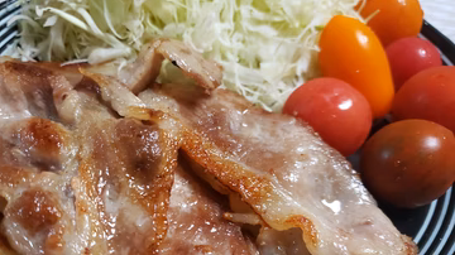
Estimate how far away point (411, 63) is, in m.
0.153
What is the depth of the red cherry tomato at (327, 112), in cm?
14.0
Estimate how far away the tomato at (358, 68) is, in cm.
15.6
